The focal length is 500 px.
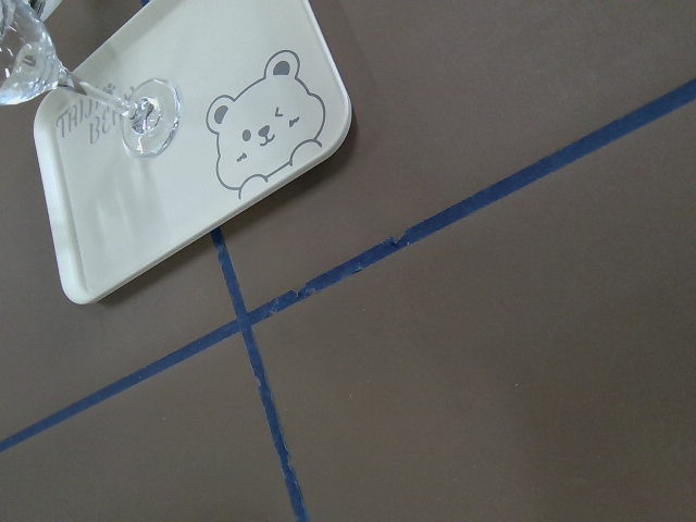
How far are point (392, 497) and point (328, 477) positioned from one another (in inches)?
1.75

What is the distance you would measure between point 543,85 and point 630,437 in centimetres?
19.9

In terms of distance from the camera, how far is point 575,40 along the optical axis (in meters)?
0.289

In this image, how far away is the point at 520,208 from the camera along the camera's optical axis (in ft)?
0.961

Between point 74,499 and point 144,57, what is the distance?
394 millimetres

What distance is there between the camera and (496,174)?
301 millimetres

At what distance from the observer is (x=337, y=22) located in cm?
36.5

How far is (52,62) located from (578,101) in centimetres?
34.1

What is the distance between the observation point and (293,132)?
370 mm

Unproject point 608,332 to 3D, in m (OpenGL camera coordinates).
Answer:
(0.137, -0.039, -0.265)

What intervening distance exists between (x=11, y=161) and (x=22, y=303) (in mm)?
157

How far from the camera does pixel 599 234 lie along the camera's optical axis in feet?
0.894

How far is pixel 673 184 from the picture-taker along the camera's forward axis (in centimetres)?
26.0

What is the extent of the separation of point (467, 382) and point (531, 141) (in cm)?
14.6

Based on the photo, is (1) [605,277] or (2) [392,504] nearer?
(1) [605,277]

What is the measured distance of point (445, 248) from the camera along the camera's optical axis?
0.310 metres

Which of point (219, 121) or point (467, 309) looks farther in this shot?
point (219, 121)

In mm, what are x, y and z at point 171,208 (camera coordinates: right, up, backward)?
(-147, 42, -416)

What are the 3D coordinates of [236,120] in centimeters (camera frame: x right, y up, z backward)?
(-8.9, 11.0, -39.6)

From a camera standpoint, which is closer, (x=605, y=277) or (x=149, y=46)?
(x=605, y=277)

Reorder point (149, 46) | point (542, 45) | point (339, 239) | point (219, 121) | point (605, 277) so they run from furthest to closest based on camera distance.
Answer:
point (149, 46) → point (219, 121) → point (339, 239) → point (542, 45) → point (605, 277)

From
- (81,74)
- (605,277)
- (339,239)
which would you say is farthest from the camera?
(81,74)

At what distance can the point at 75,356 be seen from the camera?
0.452m
